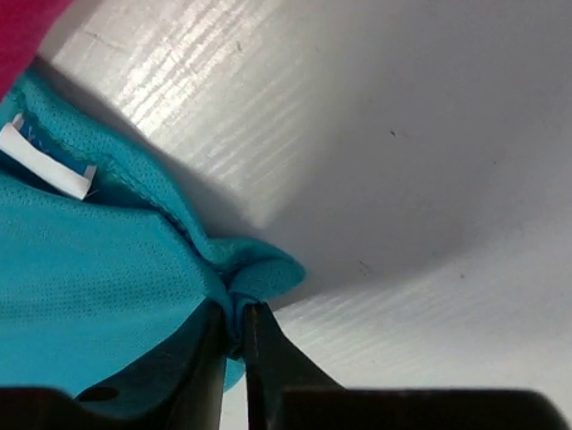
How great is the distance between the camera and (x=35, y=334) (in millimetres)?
164

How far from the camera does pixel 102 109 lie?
0.120 meters

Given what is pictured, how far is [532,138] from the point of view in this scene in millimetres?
106

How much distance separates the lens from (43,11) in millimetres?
87

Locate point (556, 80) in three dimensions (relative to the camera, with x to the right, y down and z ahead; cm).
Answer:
(5.2, -2.6, 9.9)

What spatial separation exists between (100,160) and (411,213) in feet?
0.259

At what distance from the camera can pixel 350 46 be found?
4.04 inches

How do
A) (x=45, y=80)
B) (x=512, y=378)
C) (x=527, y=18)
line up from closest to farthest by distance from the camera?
(x=527, y=18)
(x=45, y=80)
(x=512, y=378)

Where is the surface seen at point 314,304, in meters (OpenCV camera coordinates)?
(0.008, 0.026, 0.143)

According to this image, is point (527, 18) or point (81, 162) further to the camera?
point (81, 162)

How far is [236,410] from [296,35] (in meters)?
0.136

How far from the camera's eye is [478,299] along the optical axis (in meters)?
0.131

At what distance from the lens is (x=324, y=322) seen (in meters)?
0.147

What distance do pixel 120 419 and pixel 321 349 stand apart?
112 millimetres

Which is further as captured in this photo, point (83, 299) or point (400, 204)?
point (83, 299)

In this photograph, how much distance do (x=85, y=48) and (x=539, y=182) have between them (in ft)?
0.347

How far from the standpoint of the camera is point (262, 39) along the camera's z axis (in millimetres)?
105
